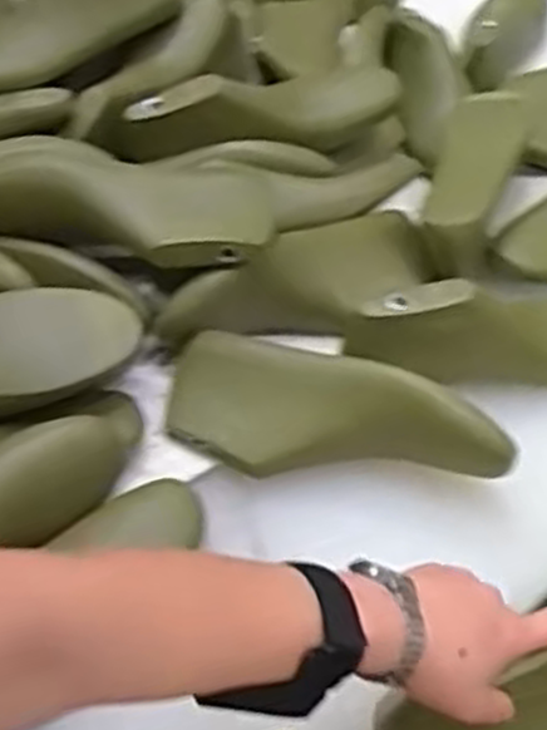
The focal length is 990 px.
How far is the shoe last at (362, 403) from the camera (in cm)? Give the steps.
Opposite edges: (170, 392), (514, 458)
True span ~ 25.3 cm
Span in pixels = sqrt((514 - 170)**2 + (458 - 392)**2) = 350 px
Distance from the camera = focal length * true span / span in pixels = 990 * 25.3 / 350 = 71.6 cm
